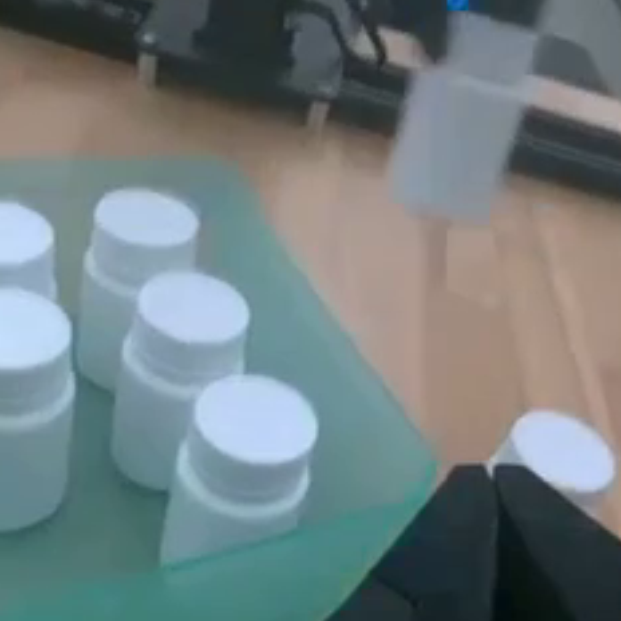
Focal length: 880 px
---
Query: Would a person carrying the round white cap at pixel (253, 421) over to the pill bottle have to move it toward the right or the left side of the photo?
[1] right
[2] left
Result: 2
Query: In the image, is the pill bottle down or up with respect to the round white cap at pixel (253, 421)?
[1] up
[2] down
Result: 1
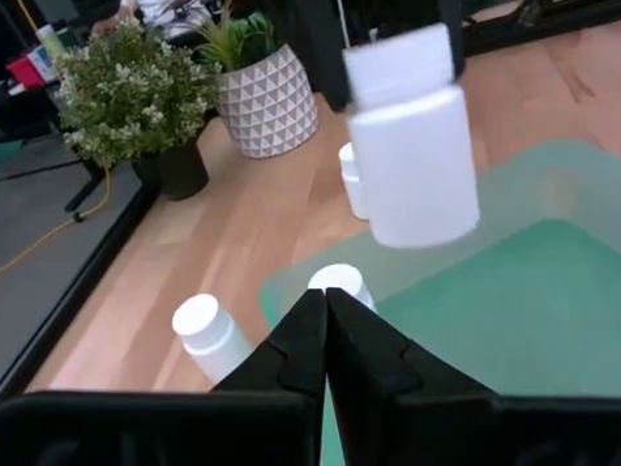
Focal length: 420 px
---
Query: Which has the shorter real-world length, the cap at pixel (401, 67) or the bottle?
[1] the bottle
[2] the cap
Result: 2
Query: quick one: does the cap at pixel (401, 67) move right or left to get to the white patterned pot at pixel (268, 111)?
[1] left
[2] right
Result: 1
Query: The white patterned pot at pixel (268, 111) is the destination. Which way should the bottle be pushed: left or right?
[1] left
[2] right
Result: 1
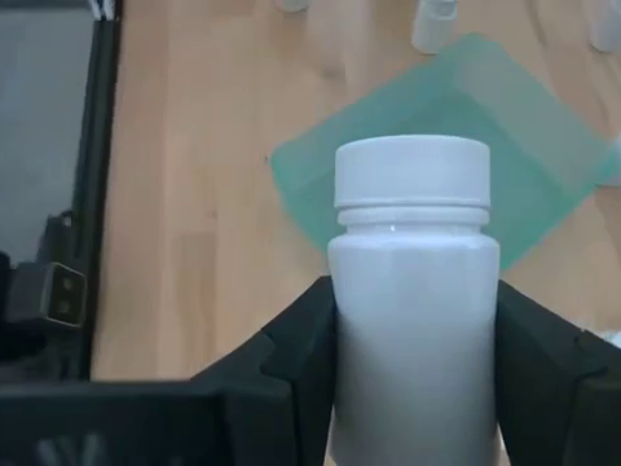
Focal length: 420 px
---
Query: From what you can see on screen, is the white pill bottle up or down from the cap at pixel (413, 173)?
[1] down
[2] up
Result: 1
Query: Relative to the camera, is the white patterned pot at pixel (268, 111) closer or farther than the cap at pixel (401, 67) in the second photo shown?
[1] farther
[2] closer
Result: 1
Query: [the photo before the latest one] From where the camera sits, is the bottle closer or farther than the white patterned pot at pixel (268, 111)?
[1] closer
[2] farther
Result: 1
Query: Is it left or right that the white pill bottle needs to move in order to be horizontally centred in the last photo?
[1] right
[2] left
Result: 2
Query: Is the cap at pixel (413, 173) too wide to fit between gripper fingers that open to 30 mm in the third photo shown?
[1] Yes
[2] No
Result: 2
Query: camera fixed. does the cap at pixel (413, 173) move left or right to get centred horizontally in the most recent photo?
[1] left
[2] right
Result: 1
